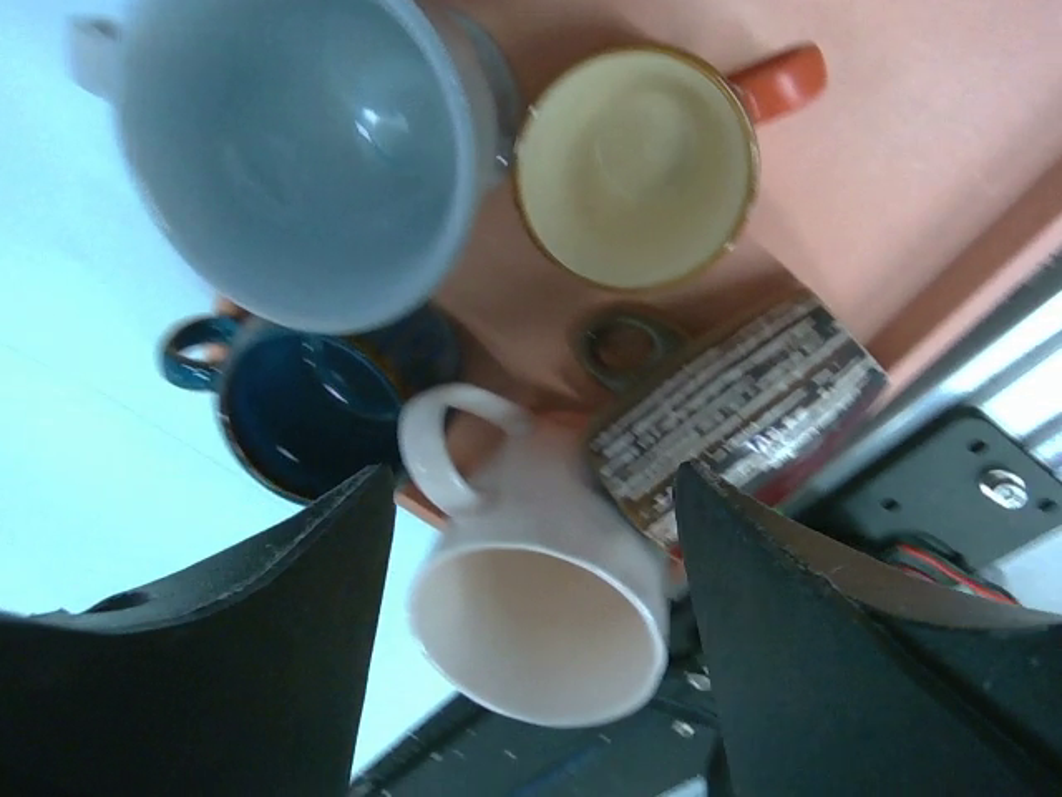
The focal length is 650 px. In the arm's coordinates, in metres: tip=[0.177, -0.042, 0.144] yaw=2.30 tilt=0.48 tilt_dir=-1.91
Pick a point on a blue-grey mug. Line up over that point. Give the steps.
Blue-grey mug: pixel (307, 402)
Where the gripper would land: (607, 319)
Error right in the picture ~ -0.107 m
Error up in the picture ~ -0.029 m
Picture right, in the arm's axes = (cos(yaw), sin(yaw)) = (cos(2.30), sin(2.30)) = (-0.666, 0.746)
Picture up, in the arm's axes = (-sin(yaw), cos(yaw)) = (-0.746, -0.666)
Move = error right * picture right + error up * picture up = -0.107 * (-0.666, 0.746) + (-0.029) * (-0.746, -0.666) = (0.093, -0.061) m
Goal = tip + move = (0.177, -0.042) + (0.093, -0.061) = (0.270, -0.103) m
Length of the move = sqrt(0.093**2 + (-0.061)**2) = 0.111 m
Lined up already (within 0.02 m)? 0.111 >= 0.02, so no
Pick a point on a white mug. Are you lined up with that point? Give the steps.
White mug: pixel (540, 593)
Where the gripper would land: (607, 319)
Error right in the picture ~ -0.014 m
Error up in the picture ~ -0.096 m
Picture right, in the arm's axes = (cos(yaw), sin(yaw)) = (cos(2.30), sin(2.30)) = (-0.666, 0.746)
Picture up, in the arm's axes = (-sin(yaw), cos(yaw)) = (-0.746, -0.666)
Move = error right * picture right + error up * picture up = -0.014 * (-0.666, 0.746) + (-0.096) * (-0.746, -0.666) = (0.081, 0.053) m
Goal = tip + move = (0.177, -0.042) + (0.081, 0.053) = (0.258, 0.011) m
Length of the move = sqrt(0.081**2 + 0.053**2) = 0.097 m
Lined up (within 0.02 m)? 0.097 >= 0.02, so no
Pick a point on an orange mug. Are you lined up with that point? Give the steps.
Orange mug: pixel (636, 150)
Where the gripper would land: (607, 319)
Error right in the picture ~ 0.013 m
Error up in the picture ~ 0.064 m
Picture right, in the arm's axes = (cos(yaw), sin(yaw)) = (cos(2.30), sin(2.30)) = (-0.666, 0.746)
Picture up, in the arm's axes = (-sin(yaw), cos(yaw)) = (-0.746, -0.666)
Move = error right * picture right + error up * picture up = 0.013 * (-0.666, 0.746) + 0.064 * (-0.746, -0.666) = (-0.056, -0.033) m
Goal = tip + move = (0.177, -0.042) + (-0.056, -0.033) = (0.121, -0.075) m
Length of the move = sqrt((-0.056)**2 + (-0.033)**2) = 0.065 m
Lined up (within 0.02 m)? 0.065 >= 0.02, so no
